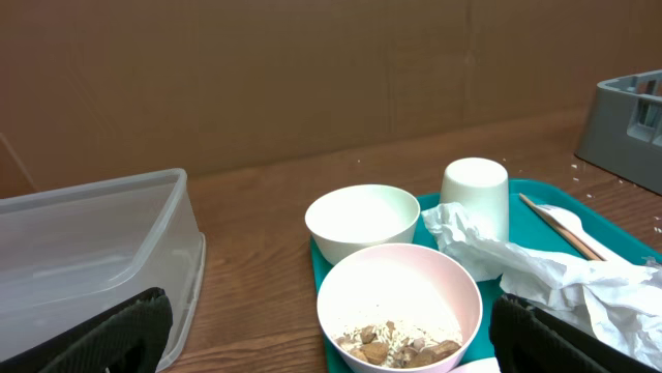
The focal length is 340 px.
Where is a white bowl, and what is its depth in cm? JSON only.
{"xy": [391, 264], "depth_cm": 29.0}
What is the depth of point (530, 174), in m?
0.466
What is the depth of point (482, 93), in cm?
62.3
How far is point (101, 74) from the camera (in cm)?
50.8
